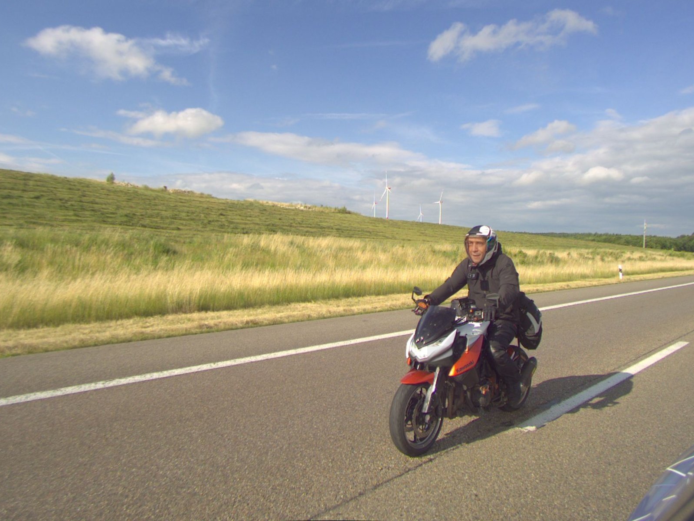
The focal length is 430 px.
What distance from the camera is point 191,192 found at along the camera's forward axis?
78.4 metres

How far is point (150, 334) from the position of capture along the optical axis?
8.30 m

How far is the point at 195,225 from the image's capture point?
134 ft

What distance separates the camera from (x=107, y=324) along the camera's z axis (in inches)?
383

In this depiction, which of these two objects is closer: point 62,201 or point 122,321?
point 122,321

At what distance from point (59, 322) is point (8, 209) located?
29.3m

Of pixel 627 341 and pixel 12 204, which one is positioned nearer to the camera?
pixel 627 341

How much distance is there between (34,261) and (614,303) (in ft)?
73.4

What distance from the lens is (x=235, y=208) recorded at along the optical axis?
61729 mm

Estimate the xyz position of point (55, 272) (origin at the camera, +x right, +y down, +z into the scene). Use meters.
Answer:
(-12.00, 0.48, 17.35)

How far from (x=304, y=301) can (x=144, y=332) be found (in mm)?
6524

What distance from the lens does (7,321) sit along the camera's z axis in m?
9.27

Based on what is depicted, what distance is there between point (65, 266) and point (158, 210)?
29.9 m

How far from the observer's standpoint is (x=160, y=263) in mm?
20758

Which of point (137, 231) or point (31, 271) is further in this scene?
point (137, 231)

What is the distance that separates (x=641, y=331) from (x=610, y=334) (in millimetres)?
798

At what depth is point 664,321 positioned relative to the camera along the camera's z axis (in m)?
9.92

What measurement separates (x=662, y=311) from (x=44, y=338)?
14.8 meters

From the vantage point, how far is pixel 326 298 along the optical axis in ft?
48.4

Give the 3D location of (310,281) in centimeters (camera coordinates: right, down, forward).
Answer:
(-140, 79, 1643)

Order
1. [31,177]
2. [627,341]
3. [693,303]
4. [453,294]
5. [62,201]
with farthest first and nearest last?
1. [31,177]
2. [62,201]
3. [693,303]
4. [627,341]
5. [453,294]

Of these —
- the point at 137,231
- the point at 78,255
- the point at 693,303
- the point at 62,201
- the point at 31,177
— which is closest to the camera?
the point at 693,303

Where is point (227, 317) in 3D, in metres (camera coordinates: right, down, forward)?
(-3.08, 1.39, 10.93)
